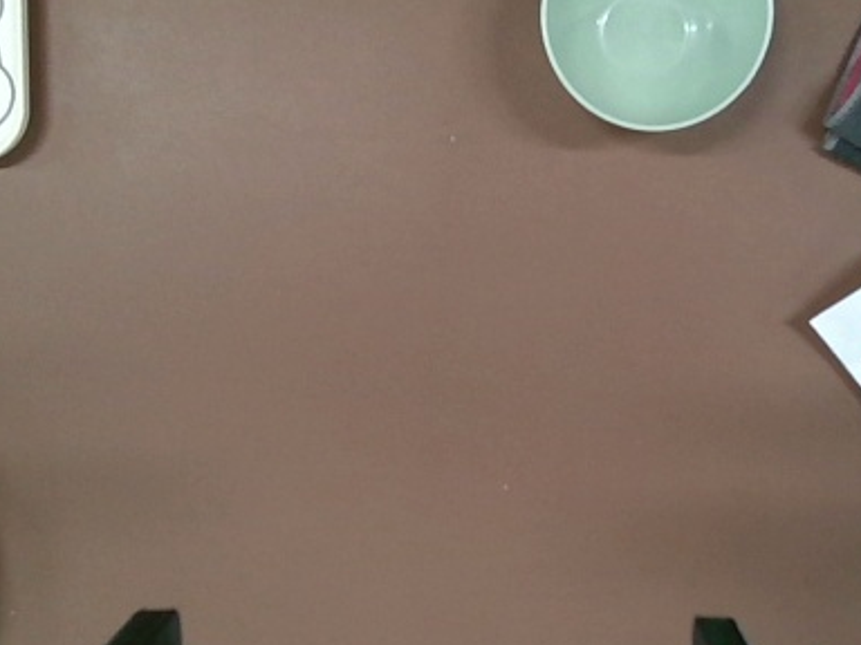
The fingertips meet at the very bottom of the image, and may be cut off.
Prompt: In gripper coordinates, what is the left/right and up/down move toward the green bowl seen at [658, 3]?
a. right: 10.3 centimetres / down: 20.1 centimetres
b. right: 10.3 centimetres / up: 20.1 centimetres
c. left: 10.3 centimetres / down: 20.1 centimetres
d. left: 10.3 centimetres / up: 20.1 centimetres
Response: b

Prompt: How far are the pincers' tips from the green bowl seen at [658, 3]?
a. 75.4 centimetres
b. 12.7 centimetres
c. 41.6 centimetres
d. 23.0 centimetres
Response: c

